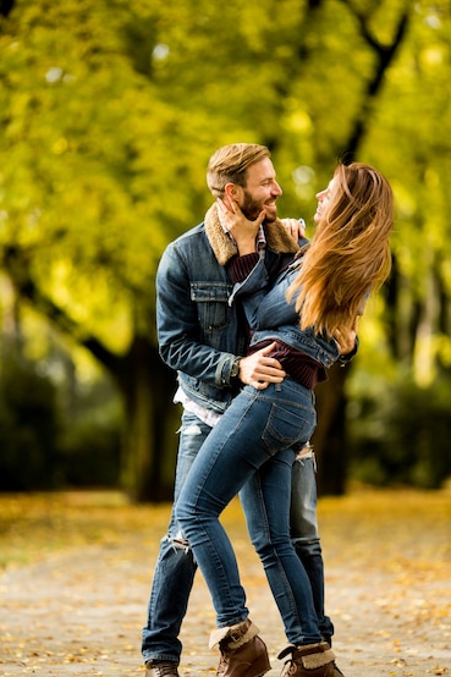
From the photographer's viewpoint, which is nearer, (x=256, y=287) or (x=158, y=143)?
(x=256, y=287)

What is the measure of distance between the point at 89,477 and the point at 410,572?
3204cm

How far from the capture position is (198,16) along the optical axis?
1150 inches

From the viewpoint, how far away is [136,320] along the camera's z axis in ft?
120

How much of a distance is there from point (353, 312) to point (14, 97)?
45.4 feet

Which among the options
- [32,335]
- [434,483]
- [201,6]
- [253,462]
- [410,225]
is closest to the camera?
[253,462]

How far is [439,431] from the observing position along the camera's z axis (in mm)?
48761

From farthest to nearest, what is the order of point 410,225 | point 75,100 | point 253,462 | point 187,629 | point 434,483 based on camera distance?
point 434,483 > point 410,225 > point 75,100 > point 187,629 > point 253,462

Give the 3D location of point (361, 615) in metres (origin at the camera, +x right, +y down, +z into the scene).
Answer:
(0.90, 1.83, 15.92)

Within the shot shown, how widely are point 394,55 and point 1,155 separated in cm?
1127

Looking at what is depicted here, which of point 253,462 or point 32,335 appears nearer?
point 253,462

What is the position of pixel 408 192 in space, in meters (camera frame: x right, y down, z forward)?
(2.71, -2.16, 35.63)

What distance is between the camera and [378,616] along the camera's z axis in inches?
622

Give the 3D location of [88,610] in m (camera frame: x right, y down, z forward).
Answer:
(-0.93, 1.85, 16.43)

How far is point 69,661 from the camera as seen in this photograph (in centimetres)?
1208

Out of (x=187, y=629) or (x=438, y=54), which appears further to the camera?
(x=438, y=54)

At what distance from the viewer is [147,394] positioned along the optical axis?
130 ft

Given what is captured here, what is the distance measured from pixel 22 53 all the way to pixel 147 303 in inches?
438

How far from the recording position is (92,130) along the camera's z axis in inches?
992

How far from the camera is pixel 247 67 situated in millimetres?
29832

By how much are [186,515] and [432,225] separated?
2818 centimetres

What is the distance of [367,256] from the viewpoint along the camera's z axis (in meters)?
9.43

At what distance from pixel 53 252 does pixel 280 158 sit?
148 inches
